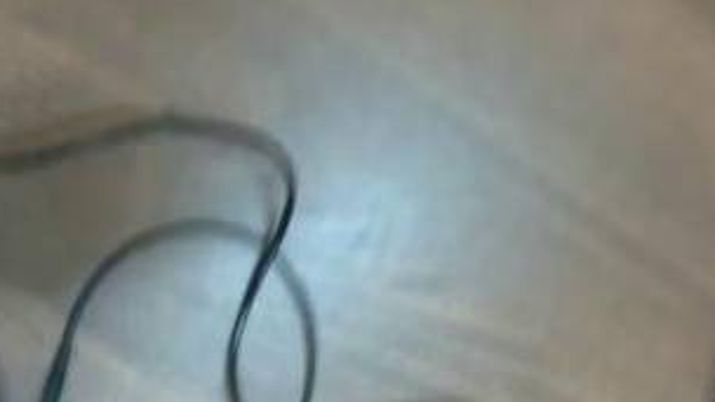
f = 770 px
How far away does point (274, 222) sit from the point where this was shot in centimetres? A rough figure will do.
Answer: Approx. 43 cm.
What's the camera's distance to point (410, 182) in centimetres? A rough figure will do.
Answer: Approx. 45 cm.
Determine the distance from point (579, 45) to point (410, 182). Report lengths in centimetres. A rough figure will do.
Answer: Approx. 15 cm.
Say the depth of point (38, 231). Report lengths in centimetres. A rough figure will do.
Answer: Approx. 40 cm.
